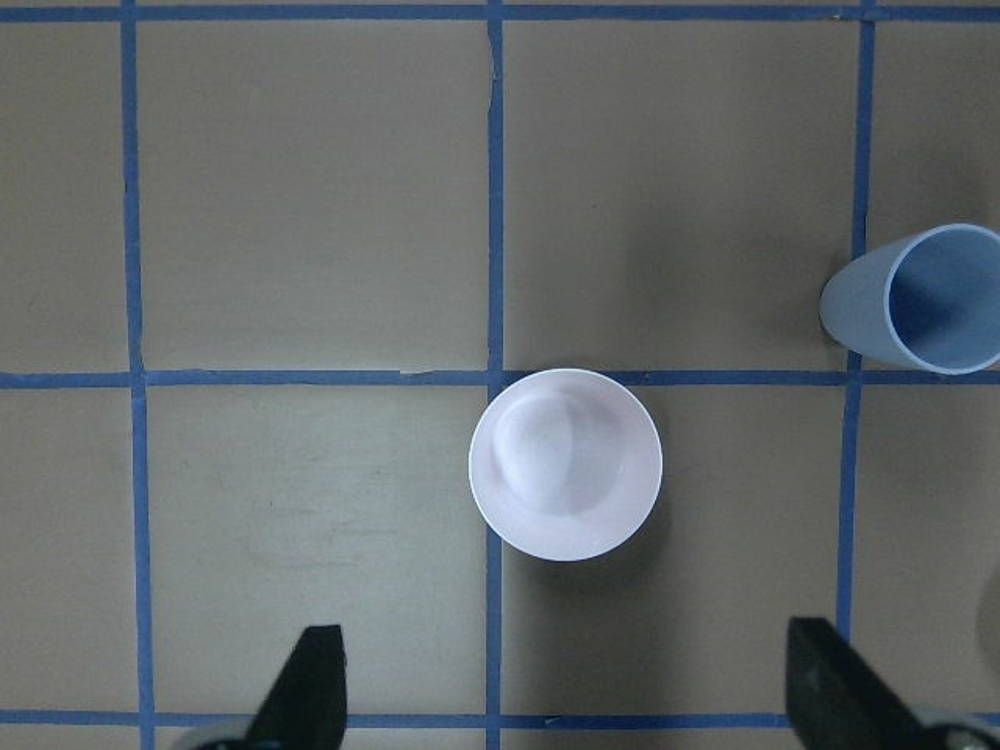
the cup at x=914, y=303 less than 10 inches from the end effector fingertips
No
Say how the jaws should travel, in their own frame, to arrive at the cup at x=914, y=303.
9.8 inches to the right, 2.8 inches up and 12.4 inches forward
